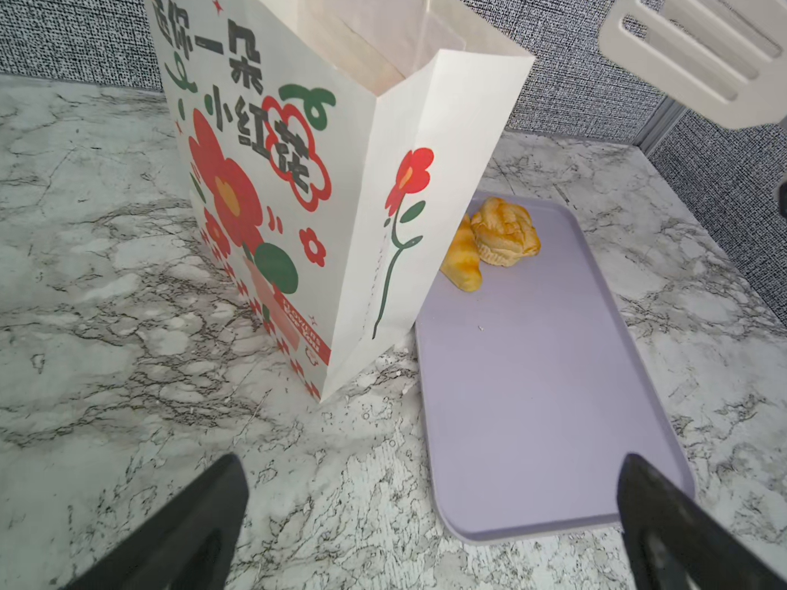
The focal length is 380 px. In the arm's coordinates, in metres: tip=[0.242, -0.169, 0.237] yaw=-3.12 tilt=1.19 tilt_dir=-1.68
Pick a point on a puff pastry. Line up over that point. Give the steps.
Puff pastry: at (507, 234)
Going straight down, the gripper lands at: (326, 562)
Error right in the picture ≈ 0.161 m
Error up in the picture ≈ 0.292 m
Picture right, in the arm's axes = (cos(yaw), sin(yaw)) = (cos(-3.12), sin(-3.12)) = (-1.000, -0.022)
Picture up, in the arm's axes = (-sin(yaw), cos(yaw)) = (0.022, -1.000)
Move = error right × picture right + error up × picture up = 0.161 × (-1.000, -0.022) + 0.292 × (0.022, -1.000) = (-0.155, -0.296) m
New position = tip + move = (0.242, -0.169) + (-0.155, -0.296) = (0.087, -0.465) m
Length of the move = √((-0.155)² + (-0.296)²) = 0.334 m
Lined up to begin with (within 0.02 m)? 0.334 ≥ 0.02, so no
